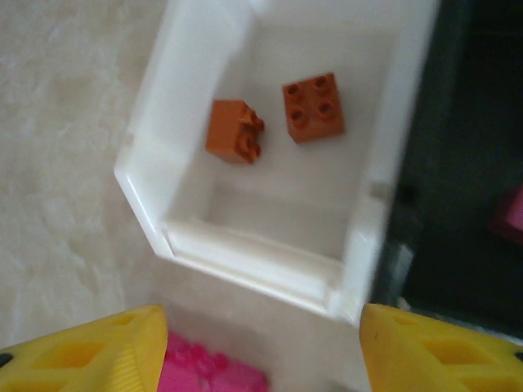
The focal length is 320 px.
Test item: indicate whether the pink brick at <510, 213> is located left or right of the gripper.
Easy: right.
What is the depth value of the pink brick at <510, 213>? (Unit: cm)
About 13.5 cm.
